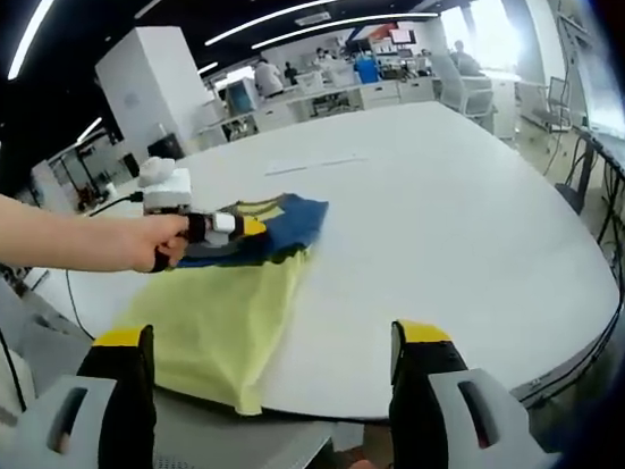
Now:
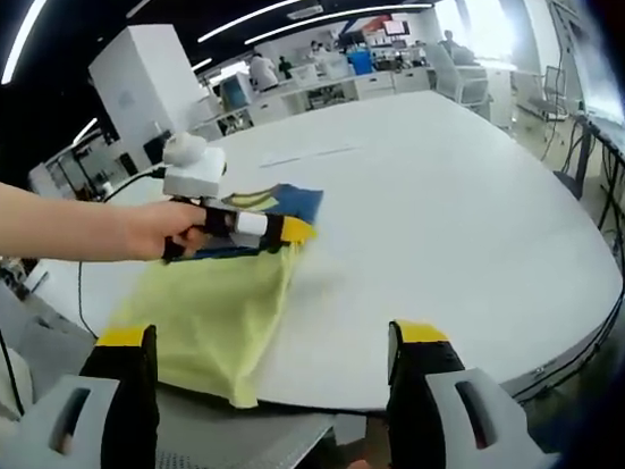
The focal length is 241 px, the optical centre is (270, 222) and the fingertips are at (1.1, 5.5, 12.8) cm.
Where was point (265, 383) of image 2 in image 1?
[270, 391]
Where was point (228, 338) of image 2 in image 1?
[232, 346]
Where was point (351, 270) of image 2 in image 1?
[354, 279]
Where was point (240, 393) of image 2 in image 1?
[245, 400]
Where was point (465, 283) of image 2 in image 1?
[466, 293]
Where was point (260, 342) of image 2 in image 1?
[264, 351]
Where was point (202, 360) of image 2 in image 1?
[206, 367]
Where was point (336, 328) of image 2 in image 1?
[339, 338]
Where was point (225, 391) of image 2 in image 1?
[230, 398]
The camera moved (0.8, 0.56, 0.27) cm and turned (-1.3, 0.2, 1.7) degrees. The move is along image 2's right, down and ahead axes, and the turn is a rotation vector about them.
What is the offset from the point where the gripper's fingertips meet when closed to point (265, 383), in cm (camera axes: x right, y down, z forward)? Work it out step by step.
In image 1: (270, 391)
Lens distortion: too large to triangulate
Estimated depth ≈ 20.5 cm
Right of the camera ≈ -0.5 cm
Down from the camera ≈ 16.3 cm
Offset = (right, down, depth) - fingertips = (-0.5, 16.3, 20.5) - (1.1, 5.5, 12.8) = (-1.6, 10.8, 7.7) cm
Is that point where the fingertips would close? no
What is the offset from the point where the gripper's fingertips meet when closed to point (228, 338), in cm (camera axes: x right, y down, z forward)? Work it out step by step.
In image 1: (232, 346)
Lens distortion: too large to triangulate
Estimated depth ≈ 25.1 cm
Right of the camera ≈ -4.9 cm
Down from the camera ≈ 13.4 cm
Offset = (right, down, depth) - fingertips = (-4.9, 13.4, 25.1) - (1.1, 5.5, 12.8) = (-6.0, 7.9, 12.3) cm
Is that point where the fingertips would close? no
